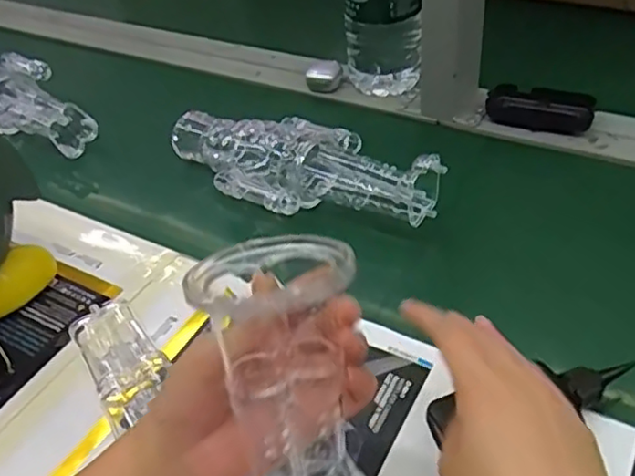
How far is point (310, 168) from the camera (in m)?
0.58
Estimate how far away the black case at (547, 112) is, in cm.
68.4
